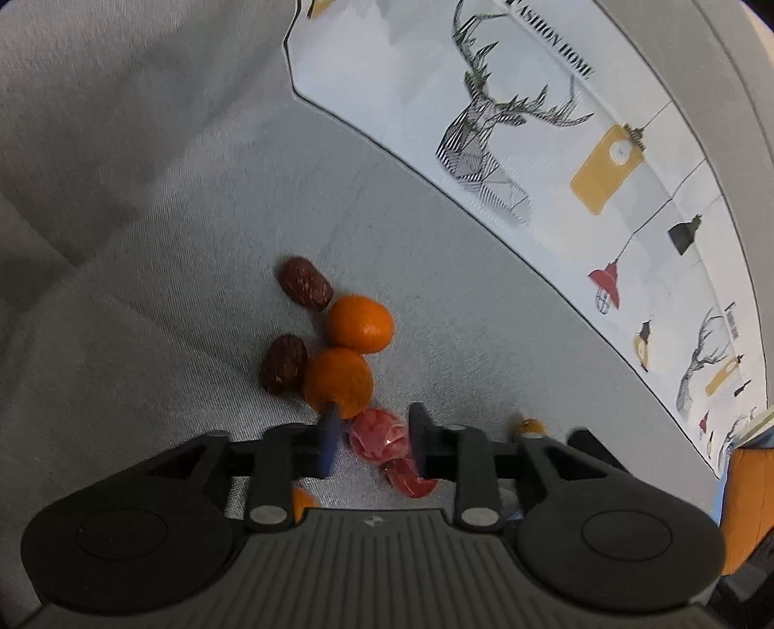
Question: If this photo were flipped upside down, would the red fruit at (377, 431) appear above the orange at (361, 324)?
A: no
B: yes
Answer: B

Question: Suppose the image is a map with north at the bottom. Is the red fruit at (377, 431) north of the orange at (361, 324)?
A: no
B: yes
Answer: B

